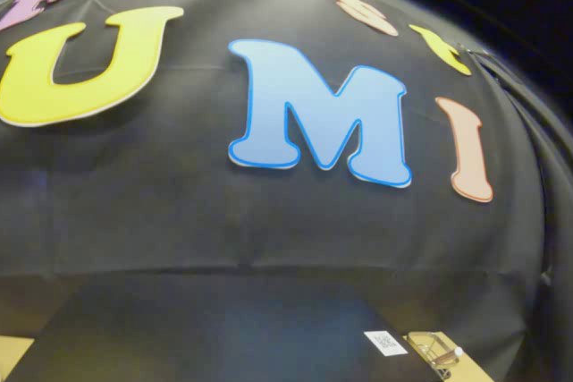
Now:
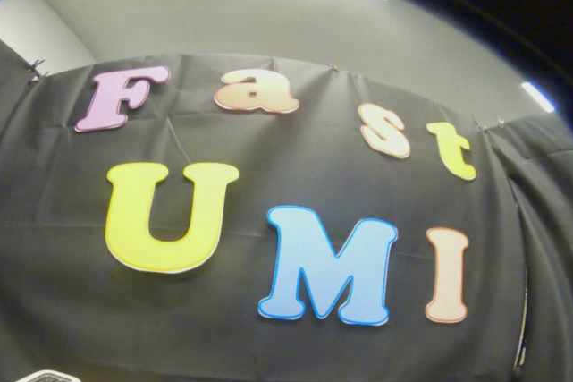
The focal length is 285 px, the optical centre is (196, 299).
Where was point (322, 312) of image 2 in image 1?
[325, 161]
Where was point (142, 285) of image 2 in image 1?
[49, 153]
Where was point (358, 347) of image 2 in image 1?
[378, 216]
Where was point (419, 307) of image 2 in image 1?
[444, 175]
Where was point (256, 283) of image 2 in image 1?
[221, 127]
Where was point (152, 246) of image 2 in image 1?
[57, 93]
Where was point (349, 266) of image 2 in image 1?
[353, 108]
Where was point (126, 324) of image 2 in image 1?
[28, 210]
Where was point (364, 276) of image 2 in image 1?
[374, 125]
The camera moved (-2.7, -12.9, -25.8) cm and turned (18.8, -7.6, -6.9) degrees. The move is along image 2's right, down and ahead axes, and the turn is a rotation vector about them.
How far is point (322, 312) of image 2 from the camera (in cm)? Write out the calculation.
Same point in image 1: (325, 161)
Lens distortion: too large to triangulate
Depth: about 67.4 cm
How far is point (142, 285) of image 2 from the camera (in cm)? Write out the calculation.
Same point in image 1: (49, 153)
Lens distortion: too large to triangulate
Depth: about 71.2 cm
